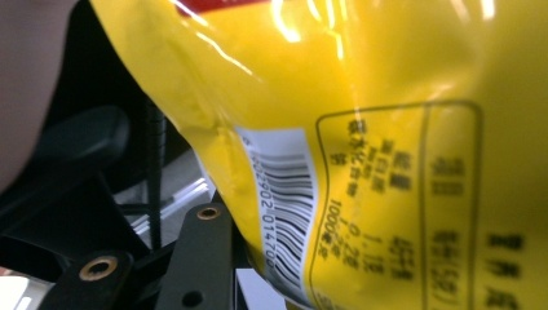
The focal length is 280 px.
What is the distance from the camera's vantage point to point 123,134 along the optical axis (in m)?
0.251

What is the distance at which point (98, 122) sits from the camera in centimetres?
25.6

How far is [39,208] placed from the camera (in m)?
0.224

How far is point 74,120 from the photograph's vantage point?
26.2cm

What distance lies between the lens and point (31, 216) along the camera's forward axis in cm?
22.6

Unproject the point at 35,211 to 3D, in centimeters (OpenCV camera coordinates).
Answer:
(-19.0, 4.5, 22.2)

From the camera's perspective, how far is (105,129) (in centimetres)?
24.6

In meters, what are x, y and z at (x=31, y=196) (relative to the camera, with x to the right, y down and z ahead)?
(-0.187, 0.033, 0.216)

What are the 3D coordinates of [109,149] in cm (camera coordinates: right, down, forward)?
(-13.8, -0.5, 23.5)

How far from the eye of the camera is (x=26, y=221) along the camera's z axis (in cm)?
22.8

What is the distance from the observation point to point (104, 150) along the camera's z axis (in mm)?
232

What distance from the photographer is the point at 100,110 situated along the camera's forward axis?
27.4 cm
